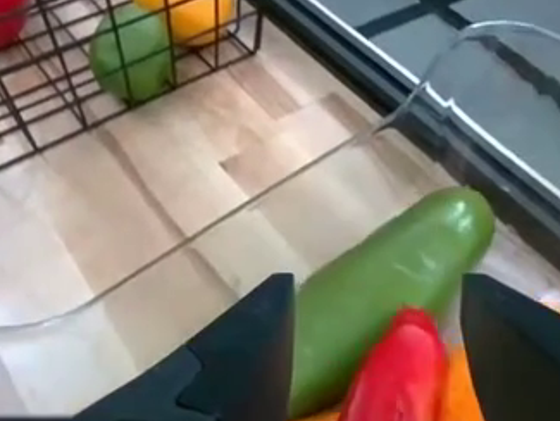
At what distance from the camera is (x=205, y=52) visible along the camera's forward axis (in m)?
0.372

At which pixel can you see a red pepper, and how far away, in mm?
(383,418), 173 mm

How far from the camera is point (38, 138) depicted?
332mm

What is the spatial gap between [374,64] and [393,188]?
3.43 inches

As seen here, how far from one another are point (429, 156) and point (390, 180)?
3.0cm

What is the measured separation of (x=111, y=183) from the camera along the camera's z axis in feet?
1.016

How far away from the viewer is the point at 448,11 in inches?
71.84

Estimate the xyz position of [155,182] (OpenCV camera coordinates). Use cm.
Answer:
(-6.5, -1.5, 30.9)

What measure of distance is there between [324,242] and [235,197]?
55 mm

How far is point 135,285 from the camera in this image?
0.890 feet

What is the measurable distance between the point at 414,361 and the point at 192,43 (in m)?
0.248

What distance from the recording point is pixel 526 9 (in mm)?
1824

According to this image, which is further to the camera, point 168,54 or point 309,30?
point 309,30

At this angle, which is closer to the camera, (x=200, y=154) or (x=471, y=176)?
(x=471, y=176)

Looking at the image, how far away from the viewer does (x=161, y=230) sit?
0.951 ft

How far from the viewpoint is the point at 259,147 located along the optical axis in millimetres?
321

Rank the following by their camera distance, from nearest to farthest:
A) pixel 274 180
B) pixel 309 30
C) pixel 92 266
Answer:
pixel 92 266, pixel 274 180, pixel 309 30

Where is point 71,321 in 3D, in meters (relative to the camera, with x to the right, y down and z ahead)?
(-0.092, 0.050, 0.261)

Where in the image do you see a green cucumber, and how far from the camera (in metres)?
(383,290), 0.209 metres
